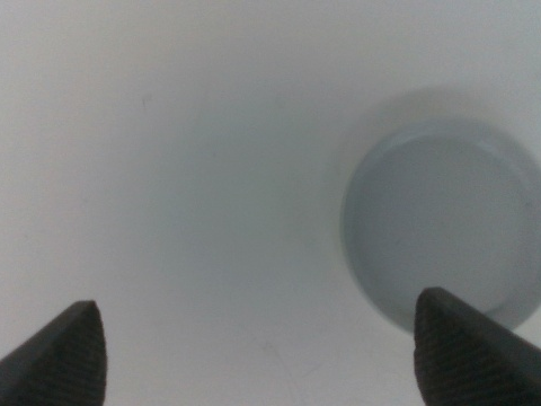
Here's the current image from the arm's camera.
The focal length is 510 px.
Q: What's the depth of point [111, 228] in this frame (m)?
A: 0.419 m.
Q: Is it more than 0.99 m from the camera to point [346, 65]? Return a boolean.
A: False
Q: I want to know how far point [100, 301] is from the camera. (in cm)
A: 40.5 cm.
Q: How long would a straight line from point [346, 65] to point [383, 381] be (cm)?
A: 27.9 cm.
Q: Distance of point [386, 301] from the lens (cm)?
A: 42.7 cm.
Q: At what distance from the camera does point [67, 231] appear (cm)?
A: 41.5 cm.
